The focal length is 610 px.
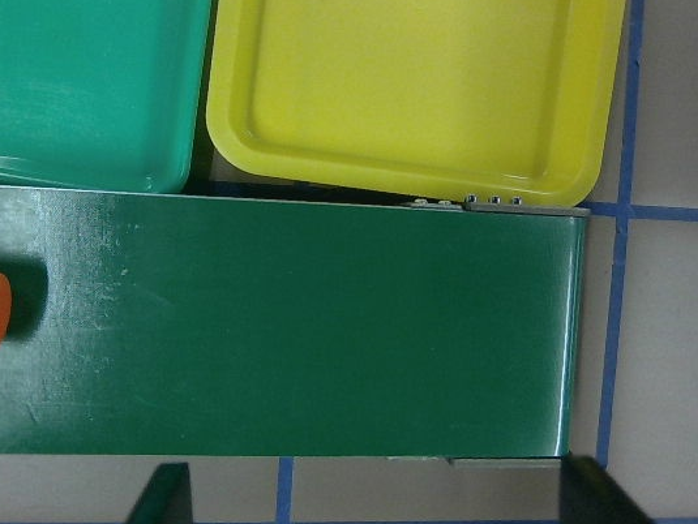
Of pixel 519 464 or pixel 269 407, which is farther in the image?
pixel 519 464

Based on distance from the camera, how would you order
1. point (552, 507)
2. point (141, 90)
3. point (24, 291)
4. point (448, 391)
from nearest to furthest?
point (24, 291)
point (448, 391)
point (141, 90)
point (552, 507)

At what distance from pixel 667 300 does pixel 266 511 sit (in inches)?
13.01

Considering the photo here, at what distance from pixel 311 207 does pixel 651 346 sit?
0.288 metres

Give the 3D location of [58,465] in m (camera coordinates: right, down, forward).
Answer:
(-0.197, 0.138, 0.405)

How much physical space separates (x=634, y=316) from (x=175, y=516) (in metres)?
0.410

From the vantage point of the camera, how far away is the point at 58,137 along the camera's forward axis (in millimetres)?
385

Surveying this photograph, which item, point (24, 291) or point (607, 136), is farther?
point (607, 136)

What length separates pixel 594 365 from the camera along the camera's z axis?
455 millimetres

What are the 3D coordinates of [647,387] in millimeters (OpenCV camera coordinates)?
(223, 94, 463)

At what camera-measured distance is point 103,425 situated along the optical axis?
0.338m

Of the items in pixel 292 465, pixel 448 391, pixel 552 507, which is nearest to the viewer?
pixel 448 391

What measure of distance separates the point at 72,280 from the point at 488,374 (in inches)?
9.69

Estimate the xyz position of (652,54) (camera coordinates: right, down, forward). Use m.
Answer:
(0.218, -0.150, 0.442)

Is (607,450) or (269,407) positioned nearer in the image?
(269,407)

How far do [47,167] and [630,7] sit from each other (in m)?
0.415

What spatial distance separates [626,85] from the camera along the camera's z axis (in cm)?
44.0

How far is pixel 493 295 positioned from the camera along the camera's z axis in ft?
1.198

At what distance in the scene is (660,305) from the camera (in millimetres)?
459

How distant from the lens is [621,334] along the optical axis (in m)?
0.456

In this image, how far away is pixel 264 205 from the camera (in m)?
0.343

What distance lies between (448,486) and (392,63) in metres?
0.304

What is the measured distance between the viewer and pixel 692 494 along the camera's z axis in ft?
1.566
